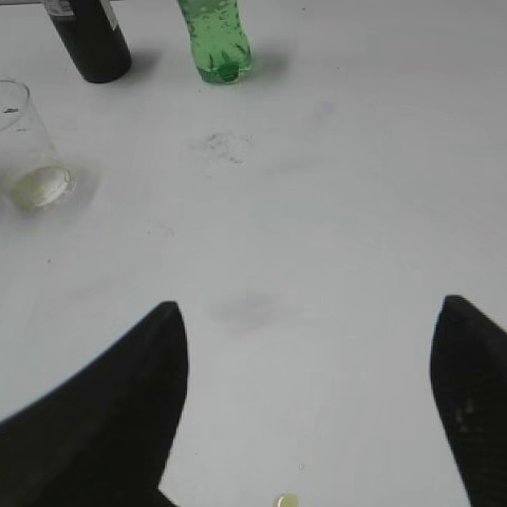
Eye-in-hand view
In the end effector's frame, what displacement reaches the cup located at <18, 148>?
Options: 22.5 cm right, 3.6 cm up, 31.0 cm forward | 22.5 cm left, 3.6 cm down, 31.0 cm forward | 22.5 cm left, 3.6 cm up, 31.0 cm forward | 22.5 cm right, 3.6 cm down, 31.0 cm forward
22.5 cm left, 3.6 cm down, 31.0 cm forward
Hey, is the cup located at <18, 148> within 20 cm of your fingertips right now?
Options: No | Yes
No
